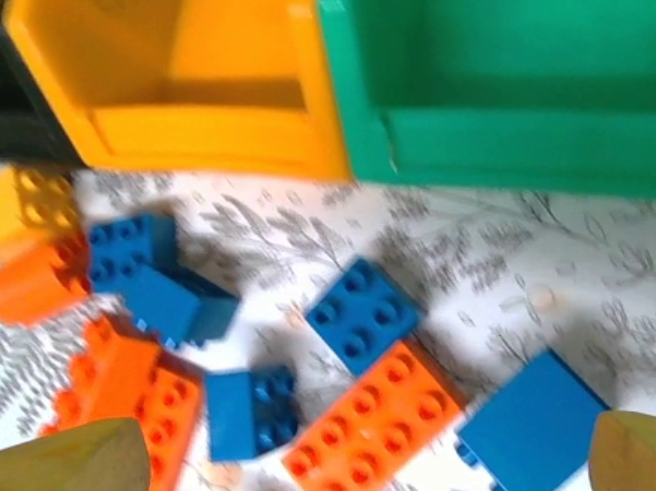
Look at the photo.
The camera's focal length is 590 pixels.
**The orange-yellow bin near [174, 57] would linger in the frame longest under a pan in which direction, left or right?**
left

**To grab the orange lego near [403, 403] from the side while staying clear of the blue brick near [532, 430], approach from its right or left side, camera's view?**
left

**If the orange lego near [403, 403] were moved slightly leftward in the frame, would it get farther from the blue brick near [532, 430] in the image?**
yes

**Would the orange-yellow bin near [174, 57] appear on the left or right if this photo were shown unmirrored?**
left

